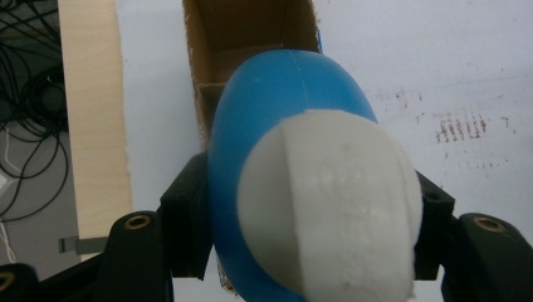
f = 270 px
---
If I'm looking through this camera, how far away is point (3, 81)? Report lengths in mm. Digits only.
977

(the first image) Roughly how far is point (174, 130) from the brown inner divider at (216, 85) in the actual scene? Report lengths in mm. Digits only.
193

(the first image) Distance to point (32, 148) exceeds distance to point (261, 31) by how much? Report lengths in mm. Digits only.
664

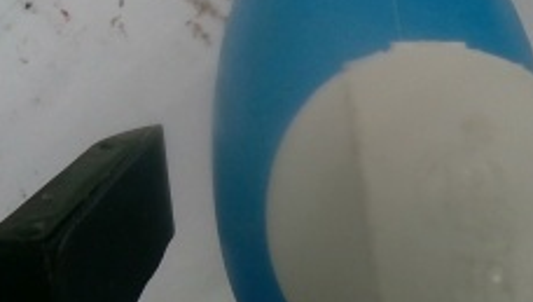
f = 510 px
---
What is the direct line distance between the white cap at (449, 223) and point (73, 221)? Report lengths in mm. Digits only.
53

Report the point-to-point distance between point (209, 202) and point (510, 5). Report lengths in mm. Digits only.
167

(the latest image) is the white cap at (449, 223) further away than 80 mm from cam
no

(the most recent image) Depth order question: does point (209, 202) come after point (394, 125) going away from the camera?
yes

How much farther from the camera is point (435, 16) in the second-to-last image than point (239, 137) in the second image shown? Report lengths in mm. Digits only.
311

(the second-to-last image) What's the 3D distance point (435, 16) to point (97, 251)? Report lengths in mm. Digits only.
567

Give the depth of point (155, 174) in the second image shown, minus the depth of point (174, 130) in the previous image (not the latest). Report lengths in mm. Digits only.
-268

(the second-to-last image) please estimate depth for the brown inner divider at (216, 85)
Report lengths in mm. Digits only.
198

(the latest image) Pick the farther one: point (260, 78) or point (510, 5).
point (510, 5)

